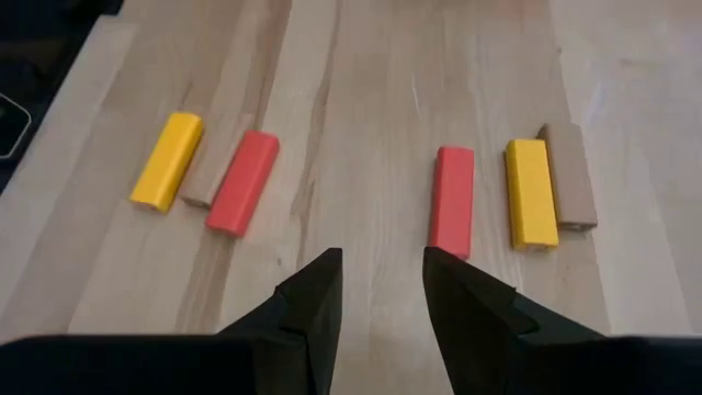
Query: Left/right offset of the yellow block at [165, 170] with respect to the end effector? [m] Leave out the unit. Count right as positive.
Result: -0.142
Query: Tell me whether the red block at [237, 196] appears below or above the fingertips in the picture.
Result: Above
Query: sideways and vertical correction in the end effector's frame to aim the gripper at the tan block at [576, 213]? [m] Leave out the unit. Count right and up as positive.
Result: [0.129, -0.030]
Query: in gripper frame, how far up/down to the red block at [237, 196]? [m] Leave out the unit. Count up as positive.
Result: -0.025
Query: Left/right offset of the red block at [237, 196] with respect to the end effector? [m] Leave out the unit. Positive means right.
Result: -0.087
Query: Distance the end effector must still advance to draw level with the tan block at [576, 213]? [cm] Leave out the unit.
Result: 10.8
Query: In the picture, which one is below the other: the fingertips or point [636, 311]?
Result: Point [636, 311]
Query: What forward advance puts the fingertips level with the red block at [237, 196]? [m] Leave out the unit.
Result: 0.125
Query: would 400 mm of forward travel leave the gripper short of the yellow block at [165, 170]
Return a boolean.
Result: False
